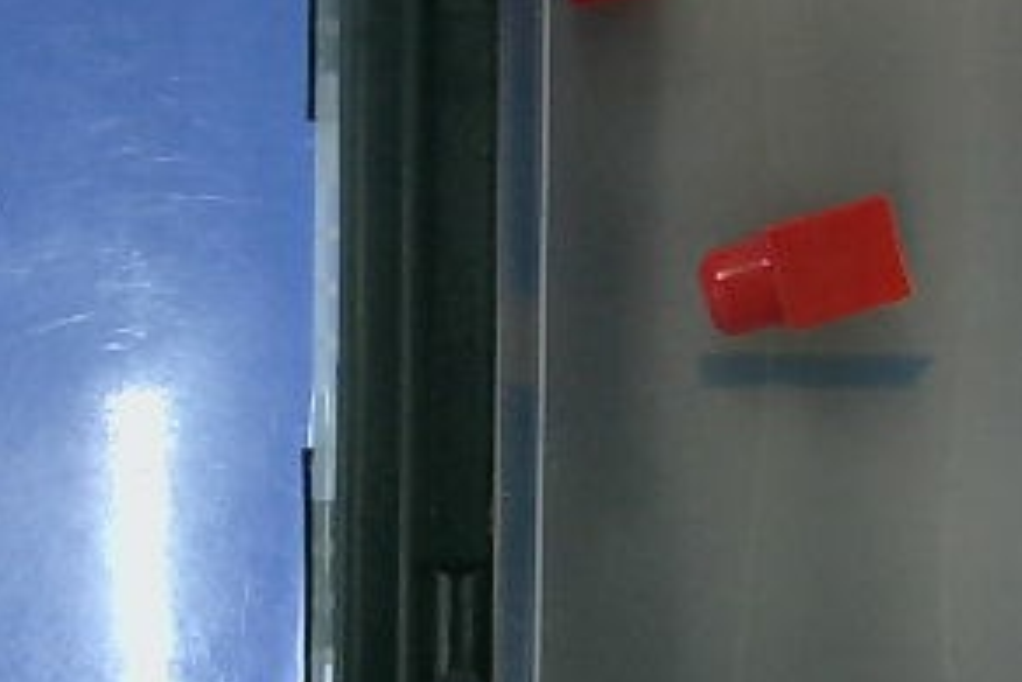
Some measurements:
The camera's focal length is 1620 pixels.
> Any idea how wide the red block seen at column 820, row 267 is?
around 0.031m
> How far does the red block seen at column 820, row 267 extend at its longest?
around 0.056m
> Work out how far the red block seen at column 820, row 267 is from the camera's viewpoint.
around 0.463m
